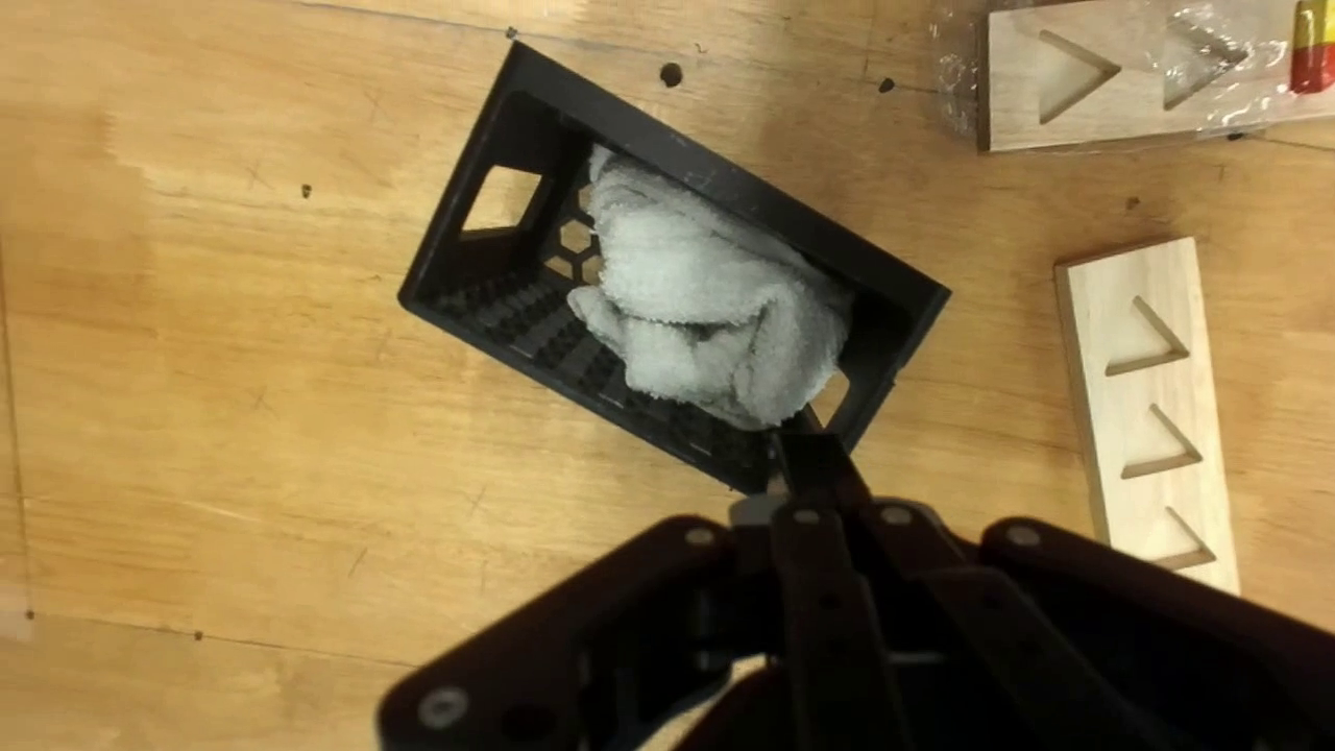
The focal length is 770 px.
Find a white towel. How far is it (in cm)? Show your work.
Position in the image: (709, 282)
Endpoints: (603, 261), (831, 376)
Size in pixels = sqrt((831 - 603)**2 + (376 - 261)**2) = 255 px
Physical size ~ 8.3 cm
Depth = focal length * physical size / size in pixels = 770 * 8.3 / 255 = 25.1 cm
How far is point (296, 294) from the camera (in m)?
0.35
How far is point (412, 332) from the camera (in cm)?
35.2
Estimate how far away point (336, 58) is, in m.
0.33
